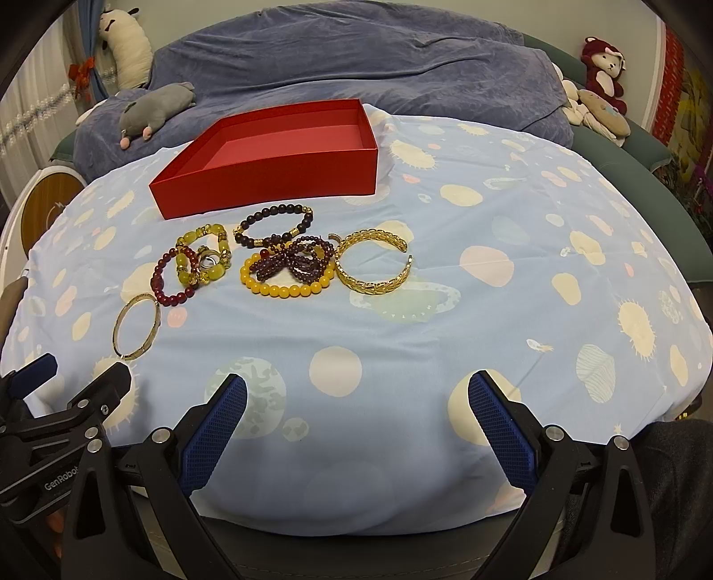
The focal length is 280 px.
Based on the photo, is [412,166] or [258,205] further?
[412,166]

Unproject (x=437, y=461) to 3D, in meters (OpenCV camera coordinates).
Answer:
(0.040, 0.081, 0.119)

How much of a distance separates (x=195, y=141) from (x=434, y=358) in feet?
1.306

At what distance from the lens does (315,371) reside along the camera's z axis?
5.94 inches

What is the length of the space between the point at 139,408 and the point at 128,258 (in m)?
0.177

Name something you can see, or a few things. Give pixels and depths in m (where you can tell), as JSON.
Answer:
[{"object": "open gold cuff", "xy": [372, 261], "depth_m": 0.203}, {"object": "red box", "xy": [267, 154]}, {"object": "black bead bracelet", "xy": [274, 225]}, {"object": "tangled purple bead strand", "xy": [292, 261]}, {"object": "amber bead bracelet", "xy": [285, 285]}]

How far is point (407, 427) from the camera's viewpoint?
131mm

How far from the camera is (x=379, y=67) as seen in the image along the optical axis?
91.2cm

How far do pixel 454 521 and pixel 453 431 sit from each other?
5.1 cm

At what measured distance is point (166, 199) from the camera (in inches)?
8.97

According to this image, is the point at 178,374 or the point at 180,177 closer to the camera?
the point at 178,374

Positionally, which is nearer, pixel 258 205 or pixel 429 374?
pixel 429 374

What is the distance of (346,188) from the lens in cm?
24.7

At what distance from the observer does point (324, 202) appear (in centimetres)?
24.9

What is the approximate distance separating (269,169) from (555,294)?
0.269m

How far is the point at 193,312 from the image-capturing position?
176 millimetres

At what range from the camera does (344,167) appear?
0.751ft

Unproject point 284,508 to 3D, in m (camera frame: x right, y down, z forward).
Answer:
(-0.036, 0.102, 0.104)
